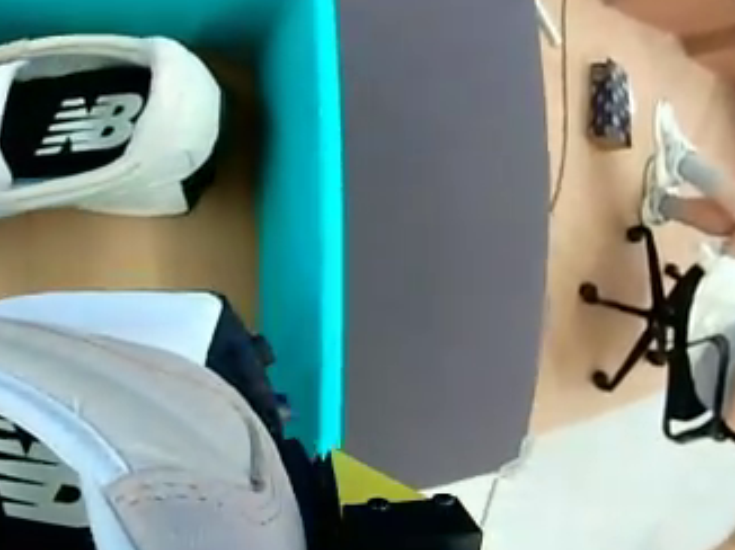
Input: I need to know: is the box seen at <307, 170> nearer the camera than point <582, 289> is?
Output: yes
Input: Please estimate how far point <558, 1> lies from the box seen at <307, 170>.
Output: ~1534mm
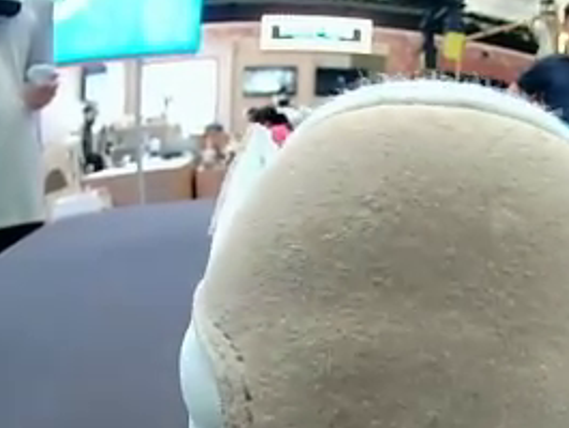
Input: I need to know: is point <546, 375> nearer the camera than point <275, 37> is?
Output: yes
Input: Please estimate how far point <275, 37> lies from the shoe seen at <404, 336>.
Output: ~6748mm
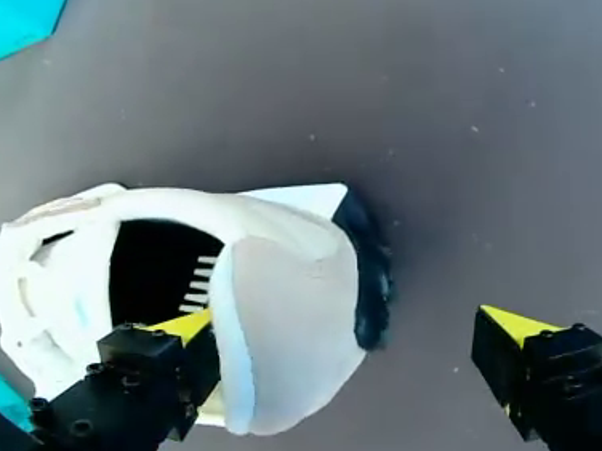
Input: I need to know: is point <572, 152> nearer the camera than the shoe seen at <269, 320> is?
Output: no
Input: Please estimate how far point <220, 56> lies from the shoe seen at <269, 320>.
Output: ~178mm
